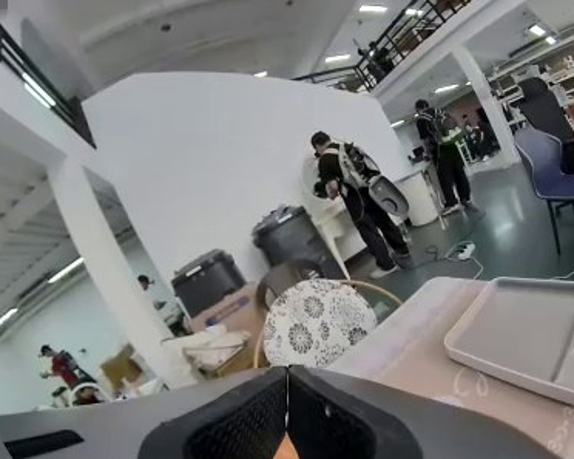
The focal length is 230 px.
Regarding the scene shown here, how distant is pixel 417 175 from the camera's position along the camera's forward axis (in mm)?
2859

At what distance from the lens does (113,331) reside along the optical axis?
12.088 ft

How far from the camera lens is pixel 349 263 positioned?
296.3cm

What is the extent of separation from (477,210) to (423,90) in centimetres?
399.5

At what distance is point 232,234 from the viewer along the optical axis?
2.497 m

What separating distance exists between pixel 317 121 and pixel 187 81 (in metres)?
1.741

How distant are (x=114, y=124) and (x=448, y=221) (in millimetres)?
4187

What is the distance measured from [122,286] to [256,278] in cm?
136.0

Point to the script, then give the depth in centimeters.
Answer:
[474,387], 24.8 centimeters

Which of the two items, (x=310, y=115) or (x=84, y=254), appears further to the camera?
(x=310, y=115)

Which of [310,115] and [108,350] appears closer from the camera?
[310,115]

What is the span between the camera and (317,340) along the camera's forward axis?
74.0 cm

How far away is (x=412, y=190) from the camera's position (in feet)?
9.567

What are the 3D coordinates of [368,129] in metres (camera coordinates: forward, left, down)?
(3.311, -1.206, -1.520)

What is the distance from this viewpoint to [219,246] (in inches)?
96.00

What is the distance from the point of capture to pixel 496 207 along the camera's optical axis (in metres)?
2.179

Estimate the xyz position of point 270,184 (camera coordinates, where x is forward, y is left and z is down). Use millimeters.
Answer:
(2720, 188, -526)

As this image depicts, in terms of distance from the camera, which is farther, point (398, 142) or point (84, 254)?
point (398, 142)
